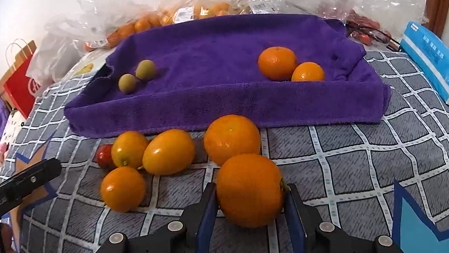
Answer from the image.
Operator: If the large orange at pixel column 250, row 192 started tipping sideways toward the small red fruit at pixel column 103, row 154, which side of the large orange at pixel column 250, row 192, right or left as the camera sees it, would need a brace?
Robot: Left
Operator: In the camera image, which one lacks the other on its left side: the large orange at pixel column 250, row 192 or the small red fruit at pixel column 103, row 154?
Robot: The small red fruit
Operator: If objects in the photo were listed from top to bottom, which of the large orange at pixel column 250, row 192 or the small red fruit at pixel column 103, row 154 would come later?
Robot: The large orange
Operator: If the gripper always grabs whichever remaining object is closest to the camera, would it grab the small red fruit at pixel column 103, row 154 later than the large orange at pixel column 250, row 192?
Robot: Yes
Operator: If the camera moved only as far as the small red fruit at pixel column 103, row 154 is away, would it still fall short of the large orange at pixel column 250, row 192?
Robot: No
